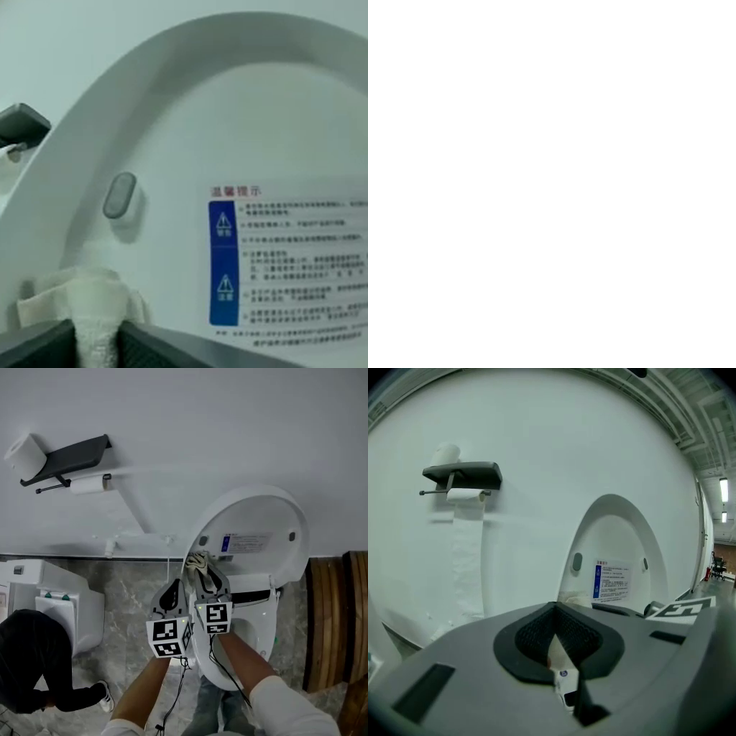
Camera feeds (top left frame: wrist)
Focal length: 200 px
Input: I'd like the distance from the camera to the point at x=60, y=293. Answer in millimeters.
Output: Looks like 85 mm.
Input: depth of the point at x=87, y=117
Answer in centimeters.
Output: I'd estimate 13.9 cm.
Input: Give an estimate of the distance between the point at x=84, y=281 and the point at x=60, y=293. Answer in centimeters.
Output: approx 1.7 cm
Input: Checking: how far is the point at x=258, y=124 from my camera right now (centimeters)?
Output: I'd say 18.0 cm.
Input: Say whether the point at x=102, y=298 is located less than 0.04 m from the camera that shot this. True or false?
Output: False
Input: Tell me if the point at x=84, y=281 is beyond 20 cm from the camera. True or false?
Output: False
